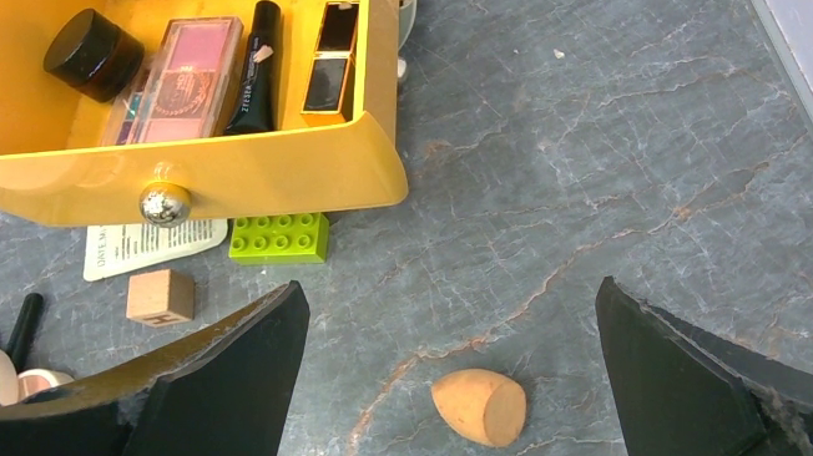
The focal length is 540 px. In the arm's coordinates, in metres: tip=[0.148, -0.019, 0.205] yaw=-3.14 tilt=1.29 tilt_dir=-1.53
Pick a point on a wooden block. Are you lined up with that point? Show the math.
Wooden block: at (160, 288)
Spot straight below the gripper: (496, 376)
Error right in the picture ≈ -0.222 m
Error up in the picture ≈ 0.060 m
Picture right, in the arm's axes = (cos(yaw), sin(yaw)) = (cos(-3.14), sin(-3.14)) = (-1.000, -0.002)
Picture up, in the arm's axes = (-sin(yaw), cos(yaw)) = (0.002, -1.000)
Move = error right · picture right + error up · picture up = -0.222 · (-1.000, -0.002) + 0.060 · (0.002, -1.000) = (0.222, -0.060) m
New position = tip + move = (0.148, -0.019) + (0.222, -0.060) = (0.370, -0.079) m
Length of the move = √(0.222² + (-0.060)²) = 0.230 m
Lined up (within 0.02 m)? 0.230 ≥ 0.02, so no
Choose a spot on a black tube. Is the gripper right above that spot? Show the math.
Black tube: at (254, 110)
Spot straight below the gripper: (496, 376)
Error right in the picture ≈ -0.124 m
Error up in the picture ≈ 0.135 m
Picture right, in the arm's axes = (cos(yaw), sin(yaw)) = (cos(-3.14), sin(-3.14)) = (-1.000, -0.002)
Picture up, in the arm's axes = (-sin(yaw), cos(yaw)) = (0.002, -1.000)
Move = error right · picture right + error up · picture up = -0.124 · (-1.000, -0.002) + 0.135 · (0.002, -1.000) = (0.124, -0.135) m
New position = tip + move = (0.148, -0.019) + (0.124, -0.135) = (0.272, -0.154) m
Length of the move = √(0.124² + (-0.135)²) = 0.183 m
Lined up (within 0.02 m)? 0.183 ≥ 0.02, so no
